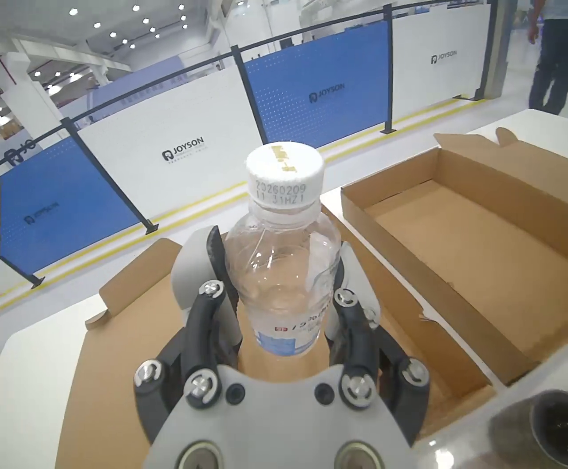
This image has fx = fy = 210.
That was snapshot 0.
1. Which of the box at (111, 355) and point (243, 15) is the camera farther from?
point (243, 15)
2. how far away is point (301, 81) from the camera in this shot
6.3 feet
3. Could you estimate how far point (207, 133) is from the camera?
6.4 feet
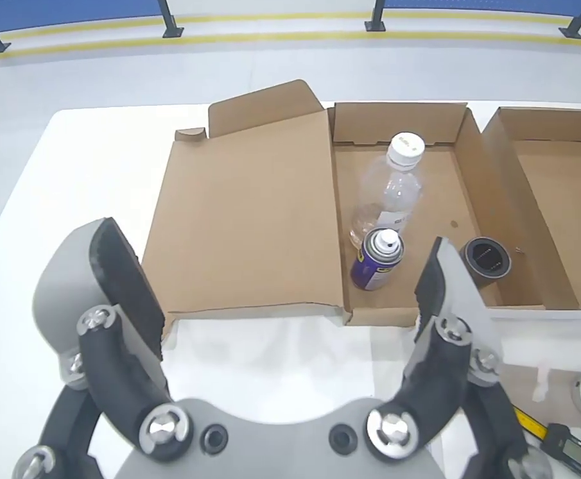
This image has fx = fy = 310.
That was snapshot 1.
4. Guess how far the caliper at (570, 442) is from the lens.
1.0 feet
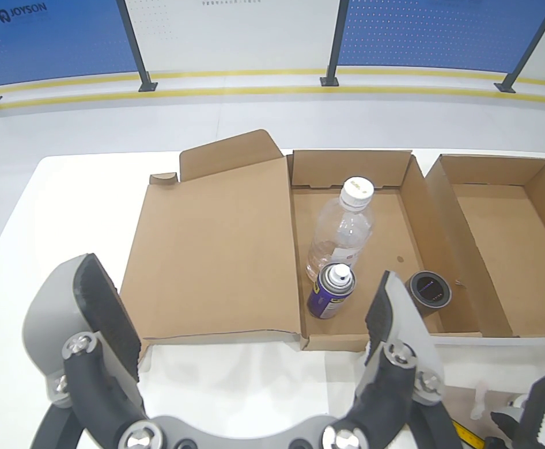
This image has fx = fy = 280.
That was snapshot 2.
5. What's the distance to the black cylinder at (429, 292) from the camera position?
1.2 feet
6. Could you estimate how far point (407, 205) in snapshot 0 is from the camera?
1.3 feet
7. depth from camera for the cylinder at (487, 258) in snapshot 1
1.2 feet
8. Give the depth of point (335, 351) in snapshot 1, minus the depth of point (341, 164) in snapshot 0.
-6.0 feet
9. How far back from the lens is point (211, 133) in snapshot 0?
6.5 feet
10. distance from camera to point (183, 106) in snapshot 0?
5.8 feet
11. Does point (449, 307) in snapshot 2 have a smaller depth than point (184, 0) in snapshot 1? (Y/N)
Y
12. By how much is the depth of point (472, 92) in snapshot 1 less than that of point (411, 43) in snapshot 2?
1.5 feet
